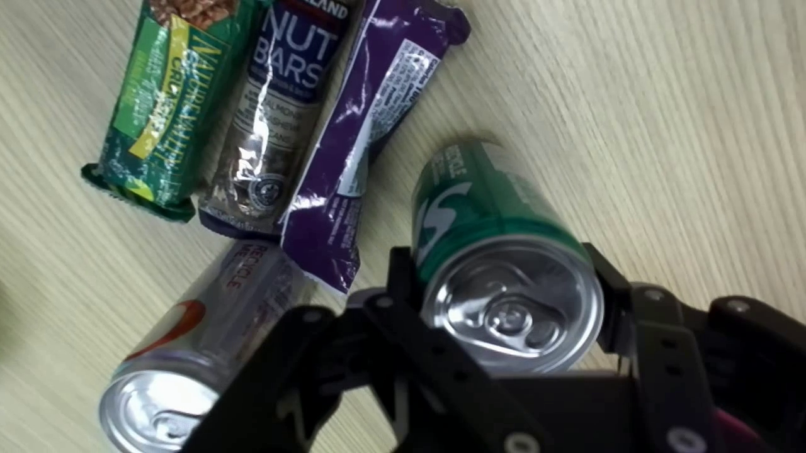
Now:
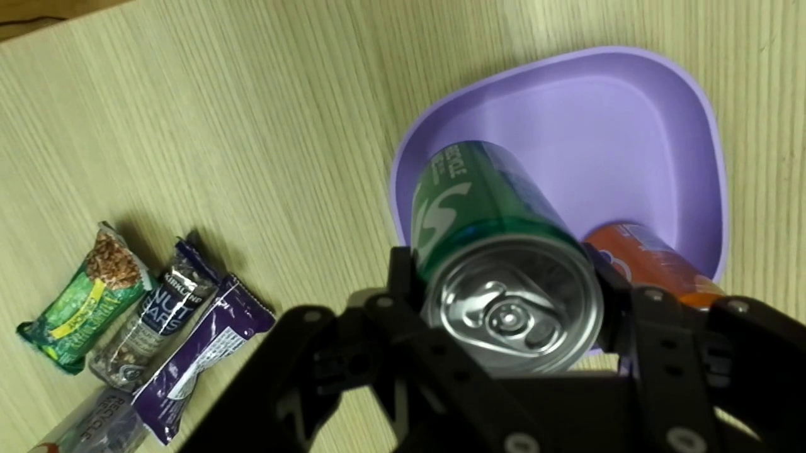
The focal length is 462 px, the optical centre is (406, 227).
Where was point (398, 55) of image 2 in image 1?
out of view
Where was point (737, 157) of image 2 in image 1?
out of view
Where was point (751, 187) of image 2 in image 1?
out of view
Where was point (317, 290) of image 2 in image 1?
out of view
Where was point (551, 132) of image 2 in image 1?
out of view
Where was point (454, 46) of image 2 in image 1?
out of view
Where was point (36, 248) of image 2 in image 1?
[65, 33]
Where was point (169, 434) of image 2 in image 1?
[350, 269]
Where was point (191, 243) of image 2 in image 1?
out of view
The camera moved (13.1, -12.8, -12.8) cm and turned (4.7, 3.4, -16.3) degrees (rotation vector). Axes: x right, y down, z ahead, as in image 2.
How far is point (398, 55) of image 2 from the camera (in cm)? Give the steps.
Same point in image 1: out of view, so can't triangulate
Depth ≈ 27.4 cm
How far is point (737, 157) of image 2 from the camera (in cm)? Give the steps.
Same point in image 1: out of view, so can't triangulate
Depth ≈ 27.8 cm
